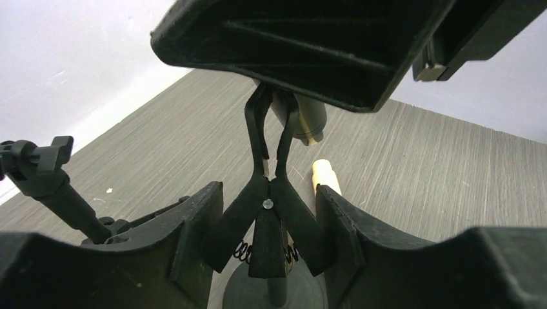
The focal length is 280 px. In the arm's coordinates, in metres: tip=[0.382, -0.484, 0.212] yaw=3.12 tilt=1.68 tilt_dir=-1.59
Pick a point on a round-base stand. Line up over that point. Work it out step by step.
Round-base stand: at (246, 293)
Where the gripper would land: (268, 189)
Offset right in the picture ≈ -0.028 m
Offset up in the picture ≈ 0.007 m (as if seen from straight overhead; perspective puts the point's pixel below the landing spot)
Picture right, in the arm's axes = (cos(yaw), sin(yaw)) = (cos(3.12), sin(3.12)) = (-1.000, 0.022)
Picture up, in the arm's axes = (-sin(yaw), cos(yaw)) = (-0.022, -1.000)
Move = offset right × picture right + offset up × picture up = -0.028 × (-1.000, 0.022) + 0.007 × (-0.022, -1.000) = (0.028, -0.008) m
New position = tip + move = (0.382, -0.484) + (0.028, -0.008) = (0.410, -0.492) m
Distance to move = √(0.028² + (-0.008)²) = 0.029 m
Lined up already (within 0.02 m)? 0.029 ≥ 0.02, so no
